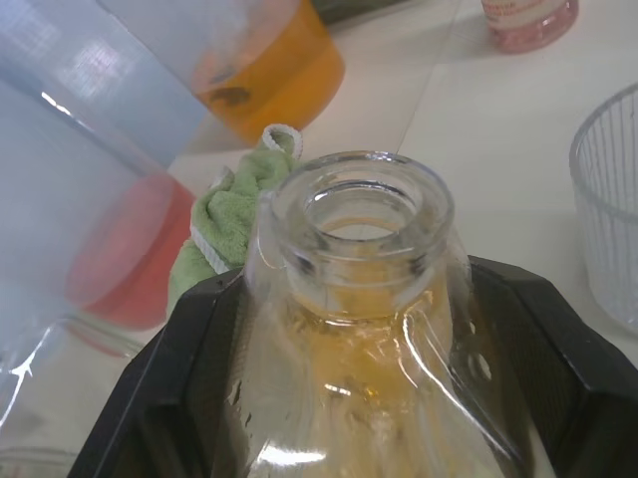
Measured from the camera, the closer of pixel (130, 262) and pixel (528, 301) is pixel (528, 301).
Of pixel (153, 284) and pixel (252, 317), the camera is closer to pixel (252, 317).
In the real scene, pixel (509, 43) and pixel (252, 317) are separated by 32.9 centimetres, point to point.
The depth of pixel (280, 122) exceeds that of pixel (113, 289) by 8.4 centimetres.
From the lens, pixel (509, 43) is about 30.7 centimetres away.
